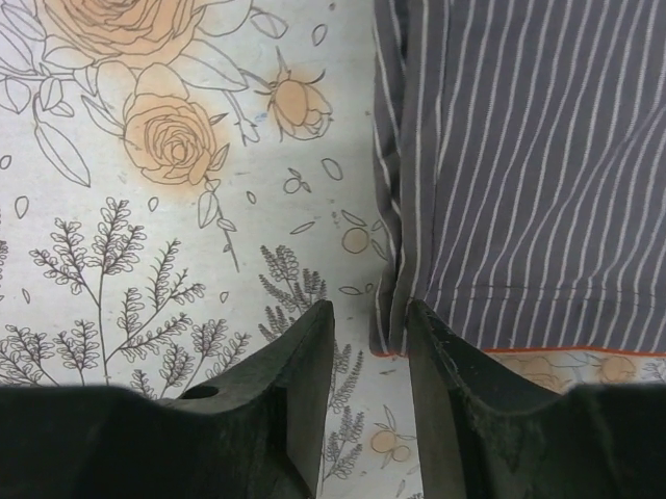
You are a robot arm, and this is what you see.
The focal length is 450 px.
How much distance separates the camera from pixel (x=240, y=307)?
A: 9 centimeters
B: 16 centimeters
B
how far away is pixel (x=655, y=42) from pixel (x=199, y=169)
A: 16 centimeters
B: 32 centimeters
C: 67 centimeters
A
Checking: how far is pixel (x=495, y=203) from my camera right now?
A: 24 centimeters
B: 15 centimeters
B
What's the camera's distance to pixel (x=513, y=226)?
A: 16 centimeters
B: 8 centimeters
A
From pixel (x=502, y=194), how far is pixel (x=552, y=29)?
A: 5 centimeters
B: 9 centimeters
A
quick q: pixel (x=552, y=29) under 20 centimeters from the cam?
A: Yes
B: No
A
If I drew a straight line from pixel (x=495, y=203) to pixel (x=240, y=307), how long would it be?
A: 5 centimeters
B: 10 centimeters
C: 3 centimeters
B
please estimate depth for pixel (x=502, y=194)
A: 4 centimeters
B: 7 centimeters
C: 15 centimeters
C
